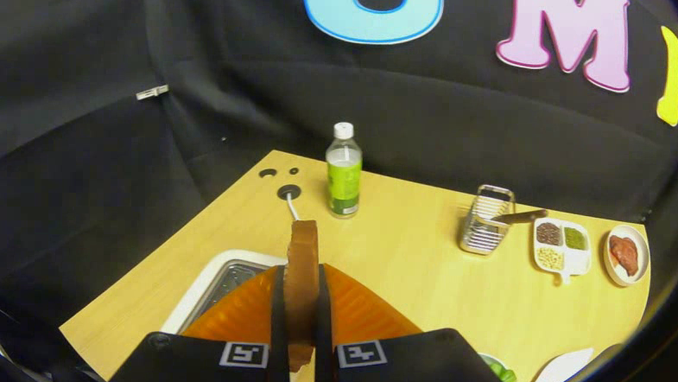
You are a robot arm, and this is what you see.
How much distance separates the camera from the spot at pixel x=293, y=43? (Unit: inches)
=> 21.9
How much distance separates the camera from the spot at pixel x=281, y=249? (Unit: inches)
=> 19.3
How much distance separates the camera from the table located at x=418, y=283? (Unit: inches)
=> 16.9
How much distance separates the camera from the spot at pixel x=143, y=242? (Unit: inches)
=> 27.5
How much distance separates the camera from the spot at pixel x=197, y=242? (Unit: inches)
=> 19.4
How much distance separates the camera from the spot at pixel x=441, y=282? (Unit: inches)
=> 16.9
